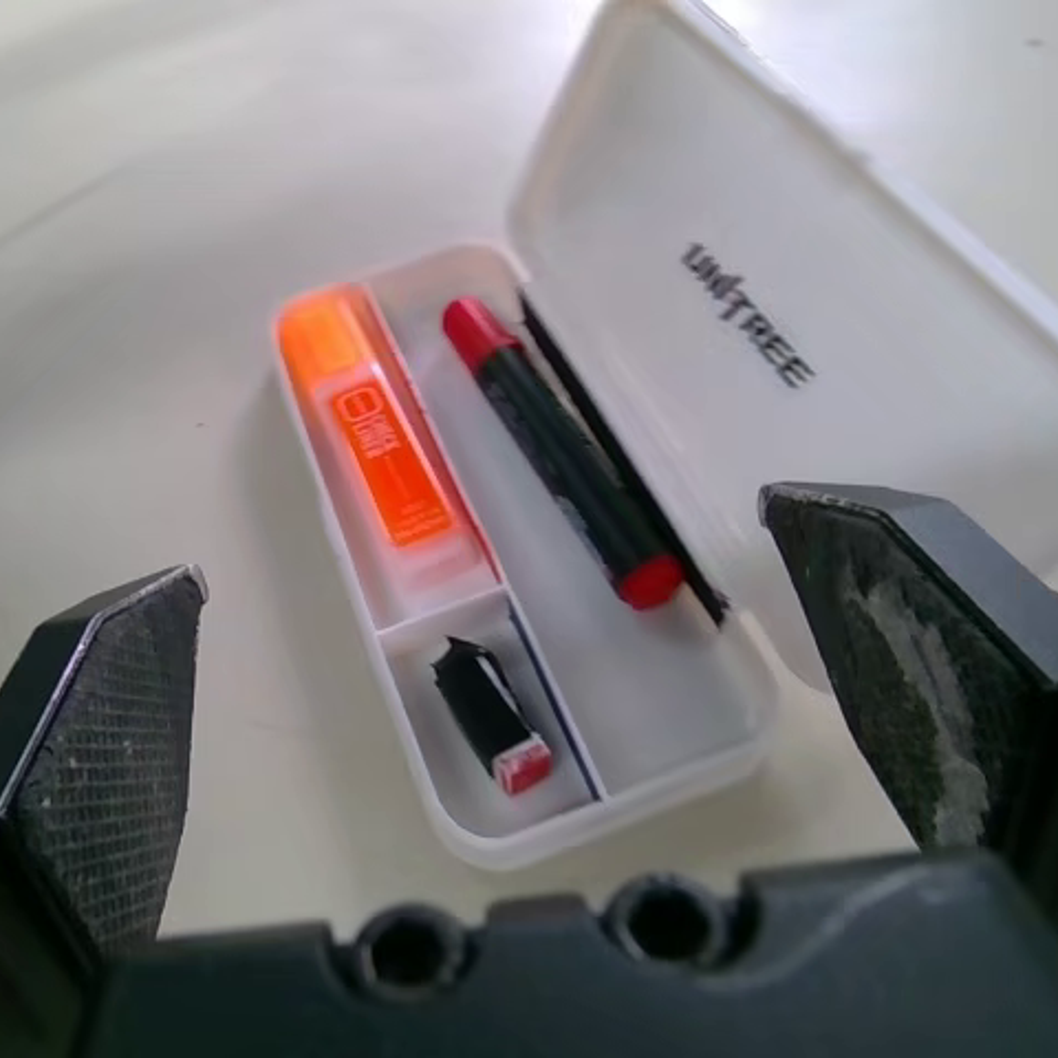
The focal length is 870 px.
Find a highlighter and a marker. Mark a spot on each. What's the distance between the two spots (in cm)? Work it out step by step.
Highlighter: at (366, 430), depth ≈ 25.4 cm
Marker: at (567, 455), depth ≈ 23.7 cm
Difference in the image plane ≈ 5.6 cm
Depth difference = 25.4 − 23.7 = 1.7 cm
Total distance = √(difference in the image plane² + depth difference²) = √(5.6² + 1.7²) = 5.9 cm
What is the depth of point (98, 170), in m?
0.376
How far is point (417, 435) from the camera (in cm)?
25.4
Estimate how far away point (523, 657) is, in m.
0.222
